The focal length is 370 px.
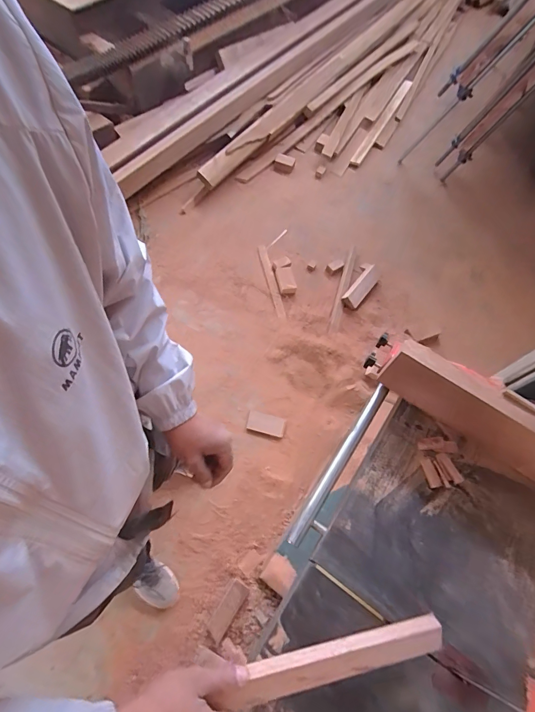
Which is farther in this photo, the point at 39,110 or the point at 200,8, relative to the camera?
the point at 200,8

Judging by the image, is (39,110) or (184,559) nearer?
(39,110)

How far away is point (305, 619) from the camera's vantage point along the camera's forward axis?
50.4 centimetres

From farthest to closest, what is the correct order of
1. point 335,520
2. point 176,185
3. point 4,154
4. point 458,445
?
1. point 176,185
2. point 458,445
3. point 335,520
4. point 4,154

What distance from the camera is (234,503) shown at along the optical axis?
4.402 ft

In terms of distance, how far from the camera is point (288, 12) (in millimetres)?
1580

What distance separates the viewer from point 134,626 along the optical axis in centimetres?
116.4

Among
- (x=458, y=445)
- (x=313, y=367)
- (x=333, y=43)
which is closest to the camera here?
(x=458, y=445)

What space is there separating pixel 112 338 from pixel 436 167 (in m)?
2.406

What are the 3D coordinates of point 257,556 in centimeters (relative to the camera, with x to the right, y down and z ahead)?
(-3.4, 69.2, 127.1)

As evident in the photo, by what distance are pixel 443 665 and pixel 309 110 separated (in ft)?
7.220

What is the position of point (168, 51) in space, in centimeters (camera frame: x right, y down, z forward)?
(-41.5, -127.4, 154.2)

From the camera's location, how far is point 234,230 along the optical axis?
1.799m

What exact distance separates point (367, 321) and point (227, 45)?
4.582 feet

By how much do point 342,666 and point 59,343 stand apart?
482 millimetres

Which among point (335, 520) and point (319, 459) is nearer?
point (335, 520)

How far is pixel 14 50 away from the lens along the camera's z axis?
0.184m

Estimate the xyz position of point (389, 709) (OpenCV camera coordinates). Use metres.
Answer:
(0.154, 0.448, 0.467)

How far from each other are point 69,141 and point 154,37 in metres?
1.812

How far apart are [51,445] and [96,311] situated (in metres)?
0.101

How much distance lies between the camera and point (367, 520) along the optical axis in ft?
1.872

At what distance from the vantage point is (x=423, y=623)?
1.548ft

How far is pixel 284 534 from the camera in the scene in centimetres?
132.0
